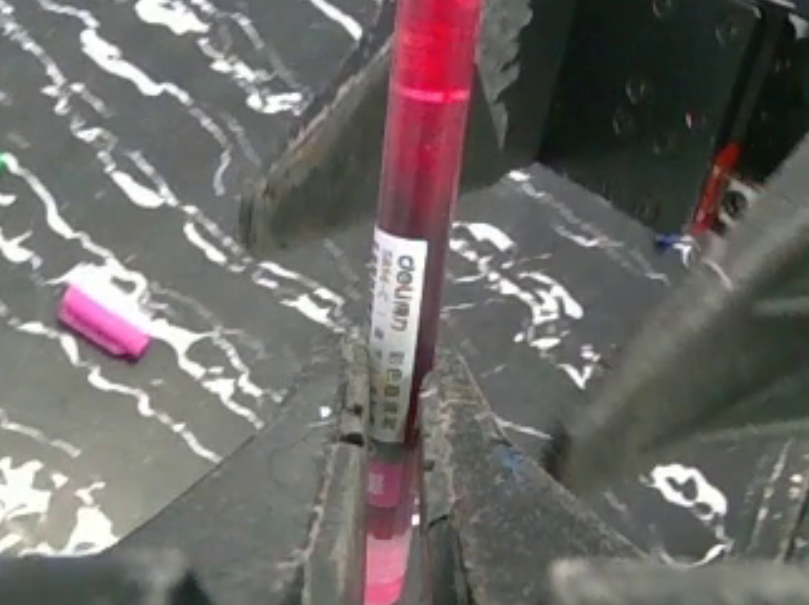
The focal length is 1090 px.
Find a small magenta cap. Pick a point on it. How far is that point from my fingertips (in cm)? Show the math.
Where the fingertips would meet: at (392, 363), depth ≈ 14.9 cm
Small magenta cap: at (99, 325), depth ≈ 46.5 cm
Forward = object depth − fingertip depth = 46.5 − 14.9 = 31.6 cm
Right of the fingertips ≈ -13.1 cm
Down from the fingertips ≈ 2.1 cm
Distance = √(forward² + right² + down²) = √(31.6² + (-13.1)² + 2.1²) = 34.3 cm
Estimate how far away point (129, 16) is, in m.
0.590
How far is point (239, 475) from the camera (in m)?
0.094
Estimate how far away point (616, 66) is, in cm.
22.4
